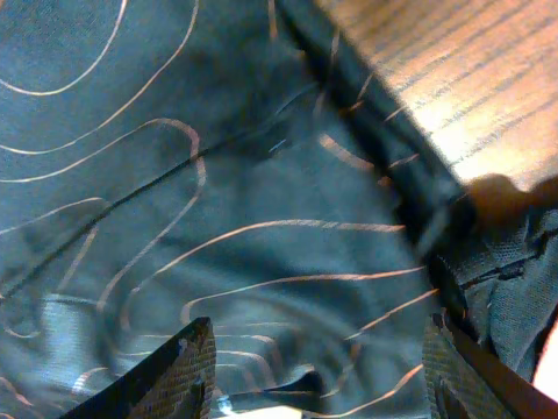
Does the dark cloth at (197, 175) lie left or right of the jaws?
Left.
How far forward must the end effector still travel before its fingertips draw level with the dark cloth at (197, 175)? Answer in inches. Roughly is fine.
2 in.
